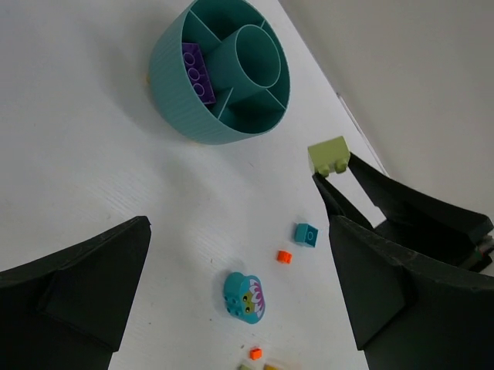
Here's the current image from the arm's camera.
[request] For my lab report, what is the width of the lime green brick at (329, 156)?
[reply] 3.4 centimetres
[request] From the camera, how far is the lime green brick at (329, 156)?
[reply] 25.6 centimetres
